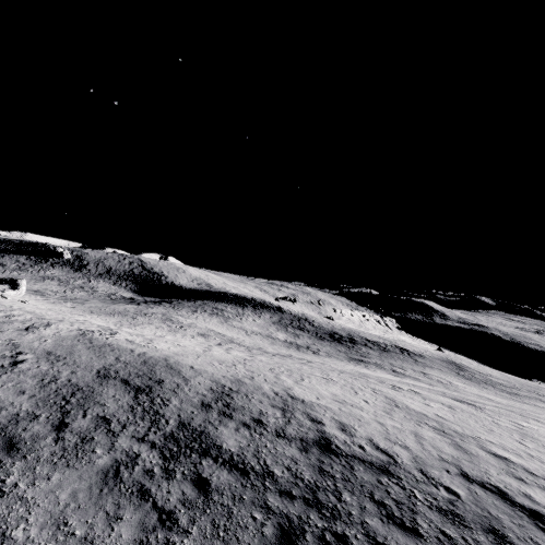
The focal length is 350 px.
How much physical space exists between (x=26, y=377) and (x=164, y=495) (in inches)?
273

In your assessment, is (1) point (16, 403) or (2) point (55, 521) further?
(1) point (16, 403)

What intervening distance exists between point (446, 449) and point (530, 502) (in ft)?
8.92

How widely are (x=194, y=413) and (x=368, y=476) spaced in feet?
18.1

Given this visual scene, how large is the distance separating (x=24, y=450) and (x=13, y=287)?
39.9m

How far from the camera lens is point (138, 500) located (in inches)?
277

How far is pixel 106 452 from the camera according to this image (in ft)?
27.4

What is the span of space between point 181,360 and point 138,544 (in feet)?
33.0

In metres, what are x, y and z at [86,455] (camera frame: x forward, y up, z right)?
(8.14, -4.33, -4.29)

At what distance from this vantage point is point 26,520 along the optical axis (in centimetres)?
619

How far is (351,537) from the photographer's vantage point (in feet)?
22.3

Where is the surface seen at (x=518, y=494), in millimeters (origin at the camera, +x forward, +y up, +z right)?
(9251, -6439, 7093)

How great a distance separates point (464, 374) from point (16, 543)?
6061 cm

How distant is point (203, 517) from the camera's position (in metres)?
6.89

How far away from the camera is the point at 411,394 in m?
19.5

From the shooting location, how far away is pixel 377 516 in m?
7.50

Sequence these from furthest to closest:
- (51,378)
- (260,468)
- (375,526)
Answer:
(51,378)
(260,468)
(375,526)

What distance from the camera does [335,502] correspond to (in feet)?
25.4

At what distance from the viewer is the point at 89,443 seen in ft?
28.2

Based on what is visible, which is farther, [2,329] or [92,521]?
[2,329]

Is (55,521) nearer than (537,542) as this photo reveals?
Yes

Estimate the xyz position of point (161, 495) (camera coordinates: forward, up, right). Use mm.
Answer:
(7298, -4794, -2347)

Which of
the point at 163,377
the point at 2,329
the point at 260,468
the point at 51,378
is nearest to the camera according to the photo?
the point at 260,468
